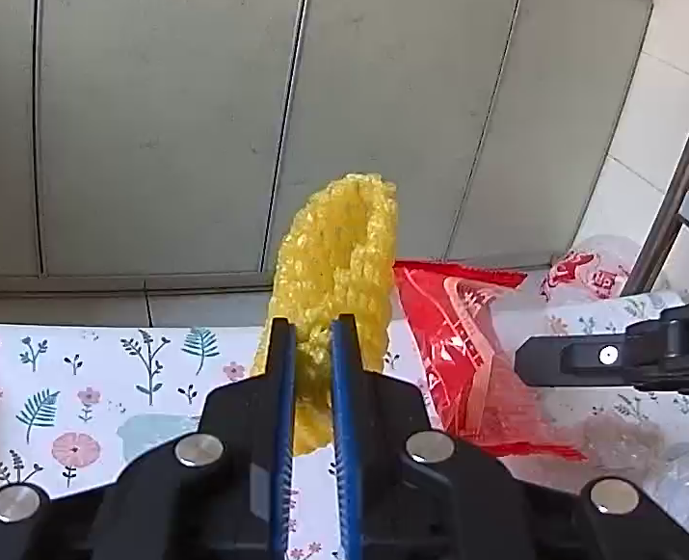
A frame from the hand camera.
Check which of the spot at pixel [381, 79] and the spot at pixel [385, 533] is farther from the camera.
spot at pixel [381, 79]
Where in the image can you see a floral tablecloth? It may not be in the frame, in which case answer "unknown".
[50, 400]
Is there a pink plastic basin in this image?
No.
